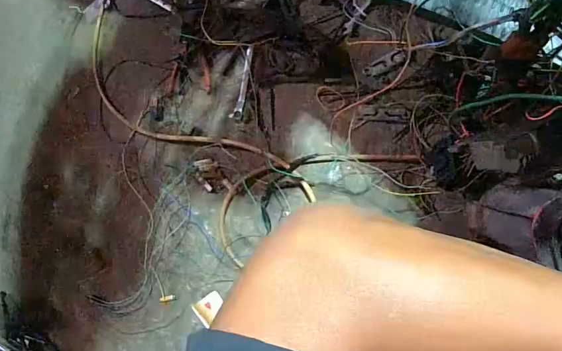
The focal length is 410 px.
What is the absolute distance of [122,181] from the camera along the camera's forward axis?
0.711m

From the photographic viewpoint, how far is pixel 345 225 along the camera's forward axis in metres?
0.198

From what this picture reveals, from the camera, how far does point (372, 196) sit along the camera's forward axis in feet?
2.055

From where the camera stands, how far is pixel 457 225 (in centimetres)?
60.2

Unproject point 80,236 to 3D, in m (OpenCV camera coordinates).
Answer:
(-0.409, 0.122, 0.737)

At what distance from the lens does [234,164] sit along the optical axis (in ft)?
2.222

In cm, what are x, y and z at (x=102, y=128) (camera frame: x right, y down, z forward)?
(-34.8, -8.0, 72.3)

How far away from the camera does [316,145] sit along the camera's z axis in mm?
647

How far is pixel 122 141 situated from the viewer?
71.5cm

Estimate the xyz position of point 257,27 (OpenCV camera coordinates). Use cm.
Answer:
(-4.9, -24.5, 65.6)

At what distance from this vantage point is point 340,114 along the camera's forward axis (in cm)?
64.0

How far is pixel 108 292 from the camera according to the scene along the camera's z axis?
2.376 ft
